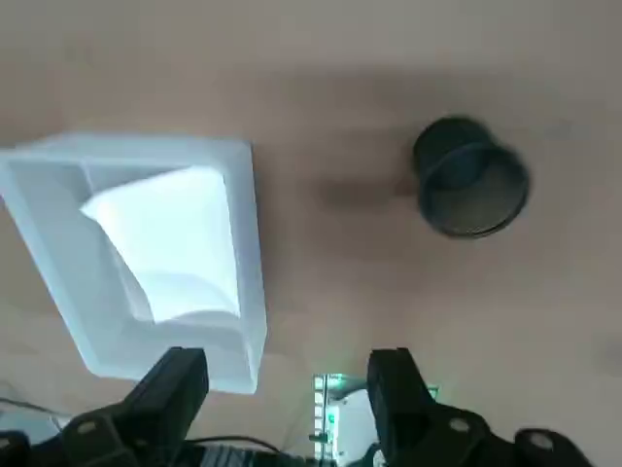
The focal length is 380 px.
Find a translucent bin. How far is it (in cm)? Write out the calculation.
Pixel: (249, 252)
Edges: (35, 264), (260, 264)
Apparent size = 260 - 35 = 225 px
Actual size ≈ 25.5 cm
Distance = focal length * actual size / apparent size = 380 * 25.5 / 225 = 43.1 cm
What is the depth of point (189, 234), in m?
0.496
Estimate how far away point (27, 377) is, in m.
0.742
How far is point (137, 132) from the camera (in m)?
0.432
